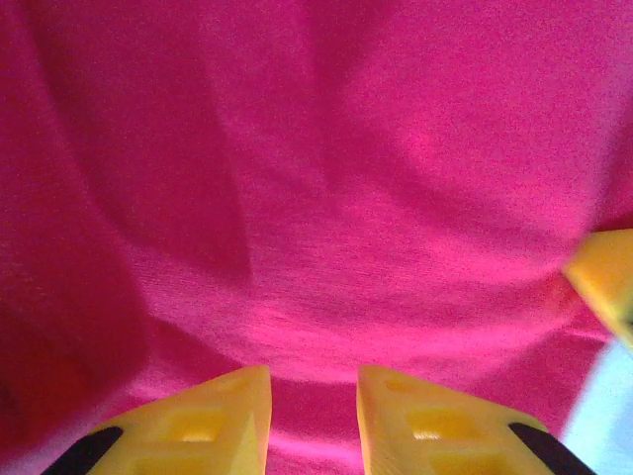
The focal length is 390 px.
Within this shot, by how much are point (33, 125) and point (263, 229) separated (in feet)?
0.19

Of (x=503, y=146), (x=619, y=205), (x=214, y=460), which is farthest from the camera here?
(x=619, y=205)

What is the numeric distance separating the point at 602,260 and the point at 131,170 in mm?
151

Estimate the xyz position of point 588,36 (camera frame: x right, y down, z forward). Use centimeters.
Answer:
(7.7, -5.6, 10.7)

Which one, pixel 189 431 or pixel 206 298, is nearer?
pixel 189 431

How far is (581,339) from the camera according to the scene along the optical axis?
0.530 ft

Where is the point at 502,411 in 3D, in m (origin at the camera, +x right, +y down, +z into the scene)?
(0.034, 0.030, 0.068)

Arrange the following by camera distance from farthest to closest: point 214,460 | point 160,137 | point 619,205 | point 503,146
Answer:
point 619,205 → point 503,146 → point 160,137 → point 214,460

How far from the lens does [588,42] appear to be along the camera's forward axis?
0.11 metres

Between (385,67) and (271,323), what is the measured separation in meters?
0.08

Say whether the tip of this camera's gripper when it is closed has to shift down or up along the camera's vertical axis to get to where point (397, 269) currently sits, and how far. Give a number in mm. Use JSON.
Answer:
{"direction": "up", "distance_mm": 26}

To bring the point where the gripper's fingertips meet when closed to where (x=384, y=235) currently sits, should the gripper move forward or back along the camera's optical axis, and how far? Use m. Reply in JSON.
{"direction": "forward", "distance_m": 0.022}

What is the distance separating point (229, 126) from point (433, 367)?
114mm

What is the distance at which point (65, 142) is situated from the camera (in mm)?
88

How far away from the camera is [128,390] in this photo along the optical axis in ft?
0.37

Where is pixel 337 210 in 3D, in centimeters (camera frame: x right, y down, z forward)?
(0.8, -0.8, 11.0)

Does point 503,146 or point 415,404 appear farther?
point 503,146

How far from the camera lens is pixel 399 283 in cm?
12.2

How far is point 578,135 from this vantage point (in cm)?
11.9

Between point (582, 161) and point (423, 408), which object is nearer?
point (423, 408)

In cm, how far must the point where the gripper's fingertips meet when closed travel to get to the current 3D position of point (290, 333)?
3.0

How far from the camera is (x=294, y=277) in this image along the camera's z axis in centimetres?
11.3

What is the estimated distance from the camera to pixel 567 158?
121 millimetres

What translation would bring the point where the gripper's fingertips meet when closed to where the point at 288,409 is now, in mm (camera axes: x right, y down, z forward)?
(-9, 24, 42)

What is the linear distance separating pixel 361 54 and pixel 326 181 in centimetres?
3.3

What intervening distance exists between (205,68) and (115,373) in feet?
0.28

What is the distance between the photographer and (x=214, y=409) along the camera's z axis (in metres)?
0.07
